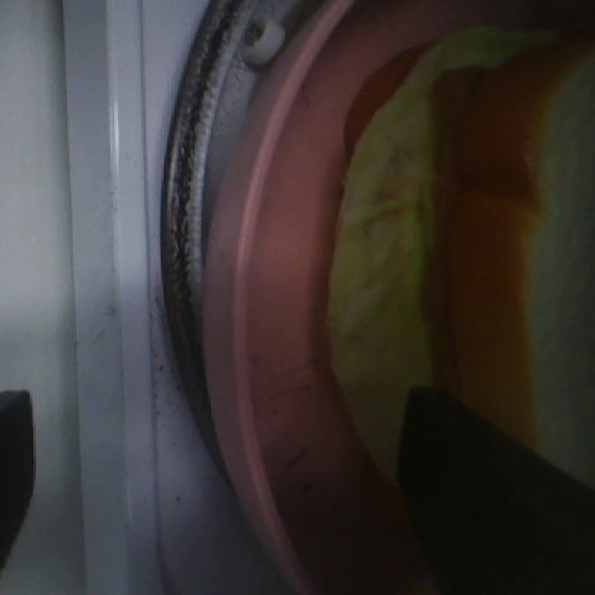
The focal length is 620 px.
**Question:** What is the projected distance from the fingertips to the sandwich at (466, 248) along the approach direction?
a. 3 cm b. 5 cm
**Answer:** b.

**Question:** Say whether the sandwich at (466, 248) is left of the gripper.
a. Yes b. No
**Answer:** b.

